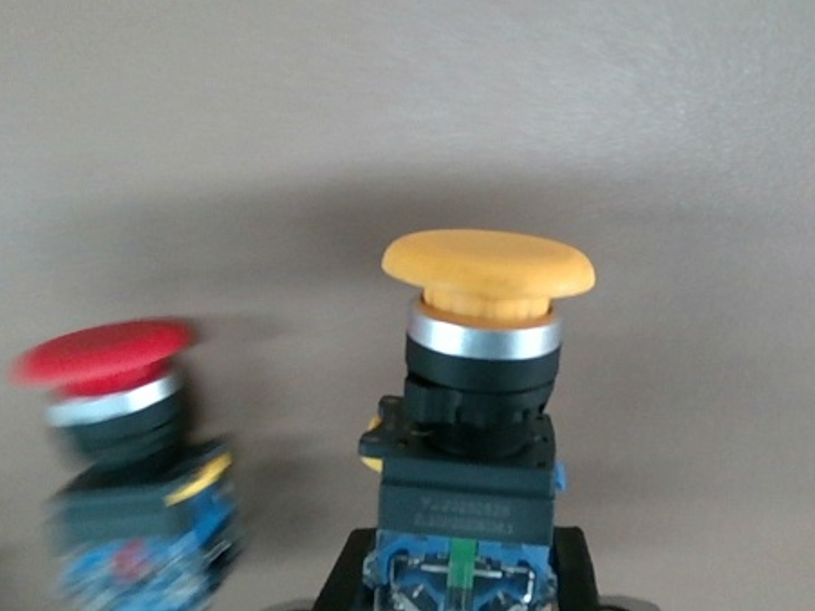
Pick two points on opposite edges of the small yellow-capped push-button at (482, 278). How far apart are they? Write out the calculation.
Actual span ≈ 3.7 cm
Edge pixels: (398, 278), (593, 278)
Apparent span = 593 - 398 = 195 px
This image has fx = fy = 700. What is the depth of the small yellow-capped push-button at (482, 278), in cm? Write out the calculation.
Distance = focal length · actual span / apparent span = 700 · 3.7 / 195 = 13.3 cm
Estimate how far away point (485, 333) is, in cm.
12.4
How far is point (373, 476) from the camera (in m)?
0.212
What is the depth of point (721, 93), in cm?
19.2
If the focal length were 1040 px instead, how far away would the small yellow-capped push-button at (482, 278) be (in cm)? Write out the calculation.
Distance = focal length · actual span / apparent span = 1040 · 3.7 / 195 = 19.7 cm
